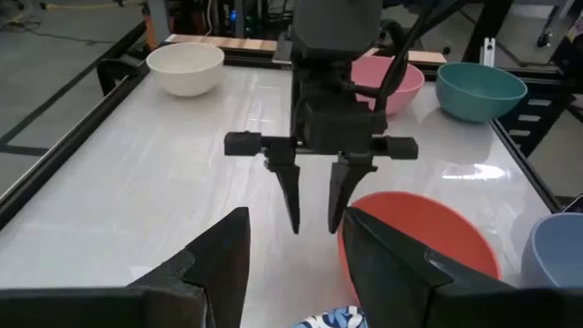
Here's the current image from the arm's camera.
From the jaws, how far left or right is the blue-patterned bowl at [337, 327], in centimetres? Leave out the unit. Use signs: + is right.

+4.6

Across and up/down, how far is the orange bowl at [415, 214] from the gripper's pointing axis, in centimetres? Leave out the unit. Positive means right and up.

+16.0, -12.2

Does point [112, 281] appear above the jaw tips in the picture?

no

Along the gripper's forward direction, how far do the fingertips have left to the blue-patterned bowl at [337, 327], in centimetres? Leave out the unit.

10.0

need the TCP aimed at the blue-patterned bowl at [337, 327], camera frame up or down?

down

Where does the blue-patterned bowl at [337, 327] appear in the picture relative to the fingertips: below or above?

below

